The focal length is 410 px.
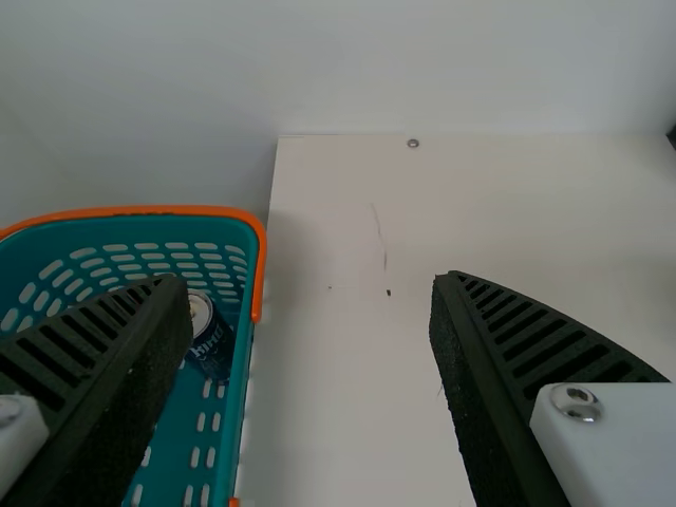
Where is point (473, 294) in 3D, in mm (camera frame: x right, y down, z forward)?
(35, 12, 107)

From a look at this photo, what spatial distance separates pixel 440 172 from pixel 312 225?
6.58 inches

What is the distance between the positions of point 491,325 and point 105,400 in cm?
8.1

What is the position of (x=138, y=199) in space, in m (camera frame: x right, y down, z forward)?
(-0.307, -0.074, 0.630)

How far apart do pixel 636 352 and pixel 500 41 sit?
32.8 cm

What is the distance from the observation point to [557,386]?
0.226ft

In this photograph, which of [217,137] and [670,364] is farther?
[217,137]

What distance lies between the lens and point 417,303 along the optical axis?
400mm

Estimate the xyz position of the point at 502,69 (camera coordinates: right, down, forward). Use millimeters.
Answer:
(180, -195, 448)

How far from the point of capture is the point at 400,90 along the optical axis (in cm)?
47.1

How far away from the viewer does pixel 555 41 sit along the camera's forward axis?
422mm

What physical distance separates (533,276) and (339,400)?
0.23 m

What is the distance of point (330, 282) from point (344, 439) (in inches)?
5.75

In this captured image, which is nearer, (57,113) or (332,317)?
(332,317)

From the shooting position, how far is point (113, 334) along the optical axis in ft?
0.30

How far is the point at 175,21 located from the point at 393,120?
0.856 feet

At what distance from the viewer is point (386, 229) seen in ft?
1.47

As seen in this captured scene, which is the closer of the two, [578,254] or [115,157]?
[578,254]

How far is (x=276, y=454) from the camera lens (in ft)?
1.09

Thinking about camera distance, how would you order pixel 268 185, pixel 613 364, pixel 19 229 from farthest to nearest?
pixel 268 185 → pixel 19 229 → pixel 613 364

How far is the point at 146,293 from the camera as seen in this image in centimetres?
10.9

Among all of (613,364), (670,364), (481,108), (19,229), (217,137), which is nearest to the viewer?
(613,364)

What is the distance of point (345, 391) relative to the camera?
358 millimetres
